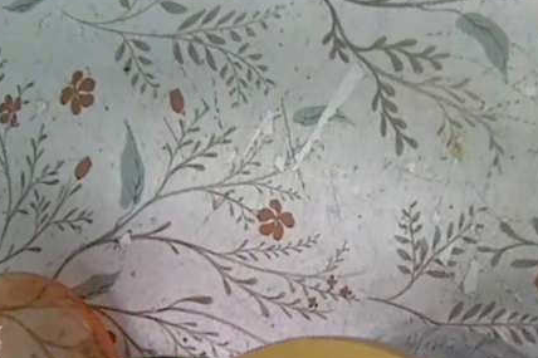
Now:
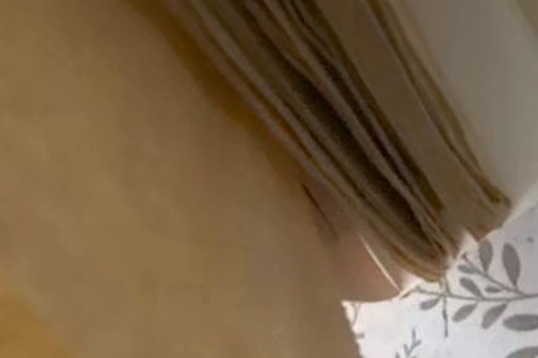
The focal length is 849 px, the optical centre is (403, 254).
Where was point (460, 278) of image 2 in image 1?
out of view
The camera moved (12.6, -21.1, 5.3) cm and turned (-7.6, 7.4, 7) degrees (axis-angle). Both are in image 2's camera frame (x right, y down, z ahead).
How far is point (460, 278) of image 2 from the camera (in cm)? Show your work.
Match in image 1: out of view, so can't triangulate
Depth by eye ≈ 17.2 cm
